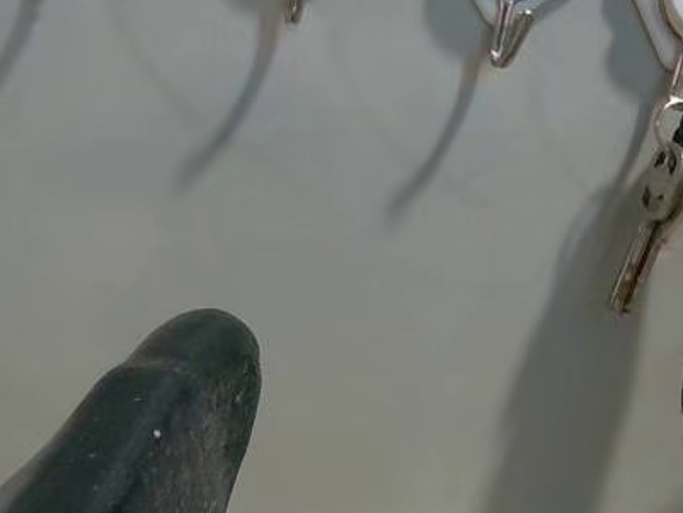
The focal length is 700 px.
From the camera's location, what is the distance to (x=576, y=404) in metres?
0.253

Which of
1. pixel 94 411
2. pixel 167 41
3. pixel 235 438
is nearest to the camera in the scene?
pixel 94 411

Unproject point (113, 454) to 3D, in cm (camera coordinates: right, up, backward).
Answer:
(-2.1, -1.8, -6.5)

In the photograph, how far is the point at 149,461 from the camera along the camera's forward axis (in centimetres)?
6.6

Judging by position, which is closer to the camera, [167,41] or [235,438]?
[235,438]

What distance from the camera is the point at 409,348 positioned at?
0.787 ft

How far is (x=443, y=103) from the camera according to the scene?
8.72 inches

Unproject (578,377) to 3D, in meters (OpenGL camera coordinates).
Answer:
(0.089, -0.045, -0.250)

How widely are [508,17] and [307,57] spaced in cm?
6.4

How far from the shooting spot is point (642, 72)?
0.224 metres

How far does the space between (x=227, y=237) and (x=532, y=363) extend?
0.116 meters

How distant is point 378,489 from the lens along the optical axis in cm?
25.4

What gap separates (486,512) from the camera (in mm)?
263

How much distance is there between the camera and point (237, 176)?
0.726ft

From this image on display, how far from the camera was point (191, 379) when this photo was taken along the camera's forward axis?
7.9 centimetres

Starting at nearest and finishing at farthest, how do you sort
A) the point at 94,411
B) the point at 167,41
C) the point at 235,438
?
the point at 94,411 → the point at 235,438 → the point at 167,41

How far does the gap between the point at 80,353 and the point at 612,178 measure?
0.604ft

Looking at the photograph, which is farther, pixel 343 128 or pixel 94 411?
pixel 343 128

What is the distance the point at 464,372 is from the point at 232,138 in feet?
0.366

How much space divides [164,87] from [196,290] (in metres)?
0.062

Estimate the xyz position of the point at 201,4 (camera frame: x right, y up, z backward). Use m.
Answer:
(-0.039, 0.072, -0.209)

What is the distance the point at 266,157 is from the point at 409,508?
0.140 m

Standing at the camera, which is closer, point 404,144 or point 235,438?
point 235,438
